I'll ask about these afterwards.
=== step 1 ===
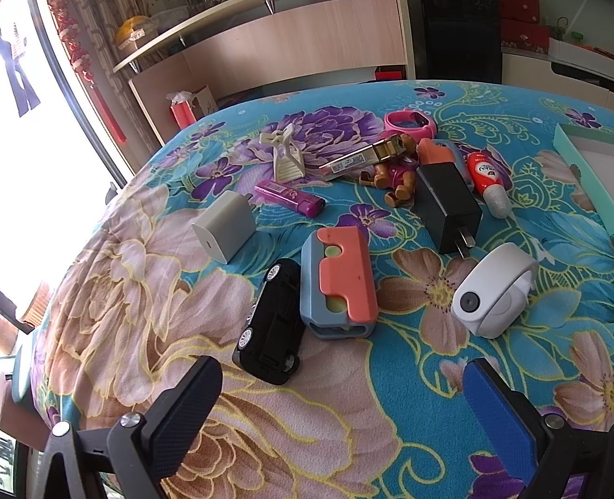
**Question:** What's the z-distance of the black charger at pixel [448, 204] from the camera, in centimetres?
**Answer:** 15.8 centimeters

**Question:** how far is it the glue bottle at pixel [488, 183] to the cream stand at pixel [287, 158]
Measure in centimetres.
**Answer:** 17.9 centimeters

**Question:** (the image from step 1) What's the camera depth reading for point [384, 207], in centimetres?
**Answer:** 22.3 centimeters

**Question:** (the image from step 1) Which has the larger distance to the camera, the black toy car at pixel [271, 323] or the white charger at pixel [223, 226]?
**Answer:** the white charger

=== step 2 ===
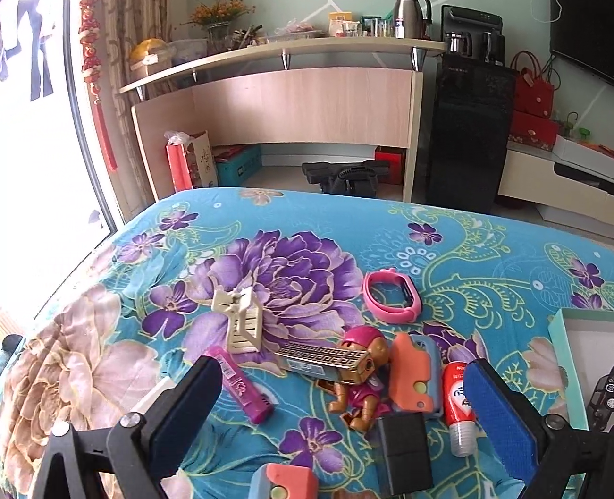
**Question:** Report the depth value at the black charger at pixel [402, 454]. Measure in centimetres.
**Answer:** 12.6 centimeters

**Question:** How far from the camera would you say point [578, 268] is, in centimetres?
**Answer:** 26.2 centimeters

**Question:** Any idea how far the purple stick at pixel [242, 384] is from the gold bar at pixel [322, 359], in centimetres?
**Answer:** 6.7 centimeters

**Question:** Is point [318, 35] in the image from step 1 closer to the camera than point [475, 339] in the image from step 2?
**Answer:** no

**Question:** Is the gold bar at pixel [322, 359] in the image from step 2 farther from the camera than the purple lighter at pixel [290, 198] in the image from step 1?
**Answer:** no

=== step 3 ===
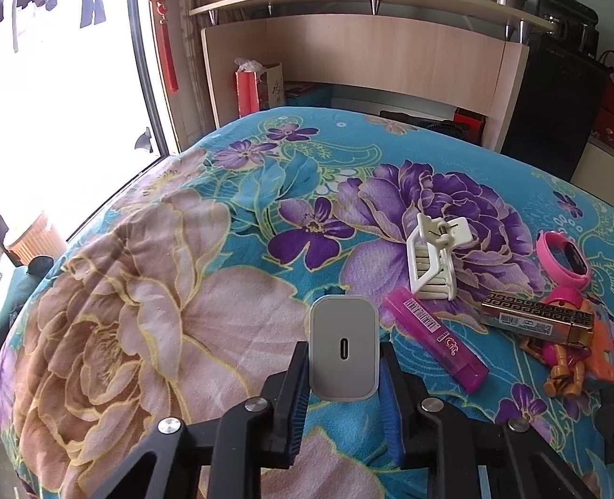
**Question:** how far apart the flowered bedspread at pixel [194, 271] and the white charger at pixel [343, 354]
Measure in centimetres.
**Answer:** 13.7 centimeters

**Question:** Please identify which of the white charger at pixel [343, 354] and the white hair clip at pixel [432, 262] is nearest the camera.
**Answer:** the white charger

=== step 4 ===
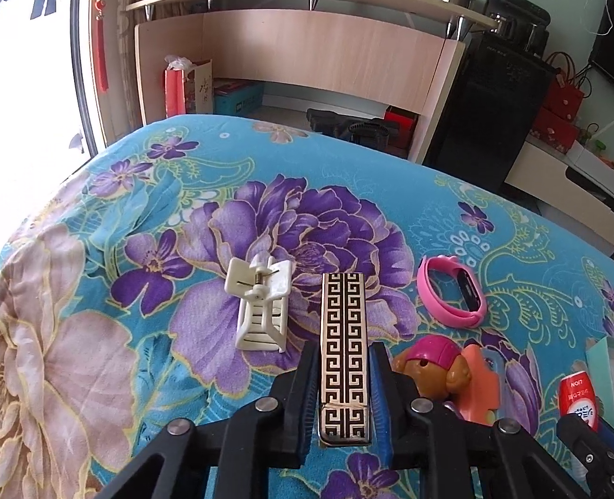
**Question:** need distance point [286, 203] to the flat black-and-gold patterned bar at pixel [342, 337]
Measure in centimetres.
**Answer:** 16.8 centimeters

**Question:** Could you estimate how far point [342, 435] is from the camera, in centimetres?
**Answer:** 8.9 centimeters

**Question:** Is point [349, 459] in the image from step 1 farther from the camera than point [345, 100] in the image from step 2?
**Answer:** no

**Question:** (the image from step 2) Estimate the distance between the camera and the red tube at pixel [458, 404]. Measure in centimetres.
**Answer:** 16.2 centimeters

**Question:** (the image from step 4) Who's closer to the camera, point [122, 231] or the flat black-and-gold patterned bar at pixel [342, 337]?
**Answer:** the flat black-and-gold patterned bar at pixel [342, 337]

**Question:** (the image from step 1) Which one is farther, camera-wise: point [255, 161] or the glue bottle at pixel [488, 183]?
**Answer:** point [255, 161]

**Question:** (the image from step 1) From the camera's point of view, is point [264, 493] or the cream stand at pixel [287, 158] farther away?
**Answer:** the cream stand at pixel [287, 158]

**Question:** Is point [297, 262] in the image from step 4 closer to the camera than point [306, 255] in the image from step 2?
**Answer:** yes

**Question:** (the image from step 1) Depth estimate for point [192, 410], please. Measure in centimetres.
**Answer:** 8.2 centimeters

